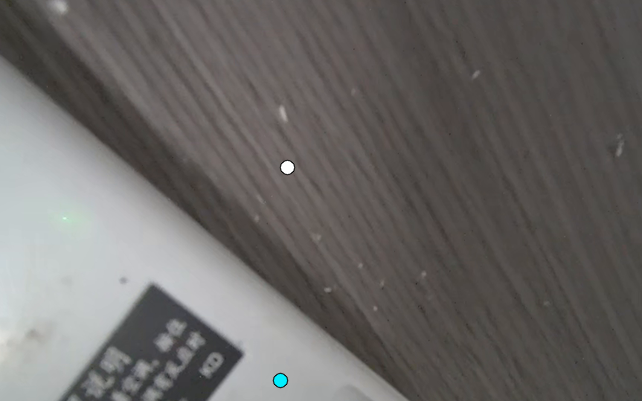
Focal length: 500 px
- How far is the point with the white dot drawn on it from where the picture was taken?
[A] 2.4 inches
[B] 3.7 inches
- [B]
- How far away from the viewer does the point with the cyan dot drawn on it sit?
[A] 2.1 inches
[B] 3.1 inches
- [B]
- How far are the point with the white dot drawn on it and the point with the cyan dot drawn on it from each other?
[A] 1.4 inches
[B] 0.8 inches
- [A]
